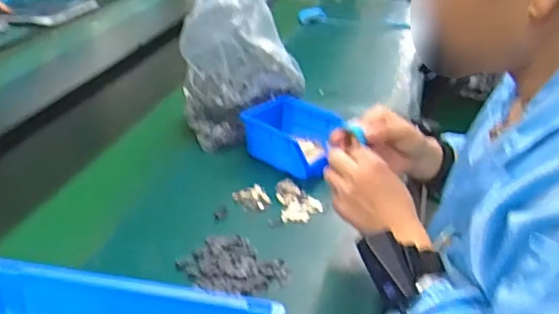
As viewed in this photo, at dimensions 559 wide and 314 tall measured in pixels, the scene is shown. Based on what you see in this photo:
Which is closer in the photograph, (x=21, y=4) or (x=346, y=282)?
(x=346, y=282)

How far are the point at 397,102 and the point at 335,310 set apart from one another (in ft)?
2.055

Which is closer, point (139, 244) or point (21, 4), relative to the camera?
point (139, 244)

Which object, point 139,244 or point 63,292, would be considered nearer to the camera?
point 63,292

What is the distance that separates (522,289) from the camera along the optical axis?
1.473 feet

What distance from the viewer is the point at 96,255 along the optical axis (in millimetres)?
715

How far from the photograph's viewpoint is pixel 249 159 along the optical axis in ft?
3.047

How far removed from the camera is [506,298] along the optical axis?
1.534ft

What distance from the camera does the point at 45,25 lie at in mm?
1632

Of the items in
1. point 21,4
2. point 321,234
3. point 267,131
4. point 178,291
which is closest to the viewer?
point 178,291

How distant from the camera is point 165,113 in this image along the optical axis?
41.65 inches

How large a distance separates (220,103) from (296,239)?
295 millimetres

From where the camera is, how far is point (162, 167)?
90.2 cm

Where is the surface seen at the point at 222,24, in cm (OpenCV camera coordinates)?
(-9.8, -22.8, 97.9)

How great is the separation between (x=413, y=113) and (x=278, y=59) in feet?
1.062

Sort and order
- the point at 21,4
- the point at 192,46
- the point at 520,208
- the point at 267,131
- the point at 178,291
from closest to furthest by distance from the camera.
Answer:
the point at 520,208 → the point at 178,291 → the point at 267,131 → the point at 192,46 → the point at 21,4

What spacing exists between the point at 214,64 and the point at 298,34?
0.818m

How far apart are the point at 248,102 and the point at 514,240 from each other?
0.559m

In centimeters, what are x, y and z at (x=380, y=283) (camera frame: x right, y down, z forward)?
(9.1, 11.4, 52.2)

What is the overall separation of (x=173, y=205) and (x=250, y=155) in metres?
0.169

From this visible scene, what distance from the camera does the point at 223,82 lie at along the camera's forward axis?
0.942 m

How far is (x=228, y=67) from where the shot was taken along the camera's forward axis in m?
0.943

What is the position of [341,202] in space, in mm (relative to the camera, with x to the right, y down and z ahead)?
(65, 48, 607)
